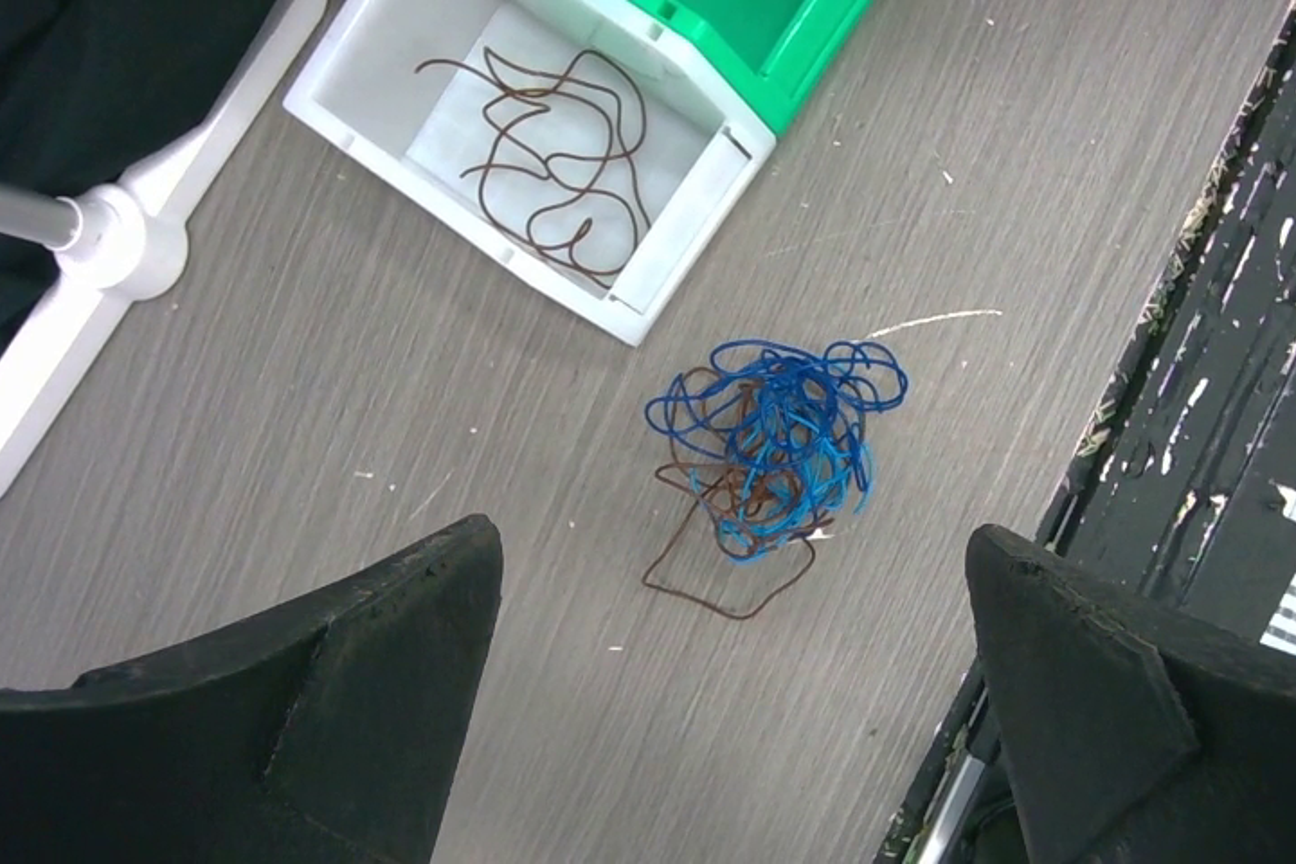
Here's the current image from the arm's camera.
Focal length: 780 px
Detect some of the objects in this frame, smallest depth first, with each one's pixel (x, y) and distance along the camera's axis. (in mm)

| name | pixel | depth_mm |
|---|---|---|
| brown string | [731, 497] | 346 |
| white plastic box | [360, 89] | 355 |
| blue string | [789, 422] | 359 |
| brown string | [506, 152] | 403 |

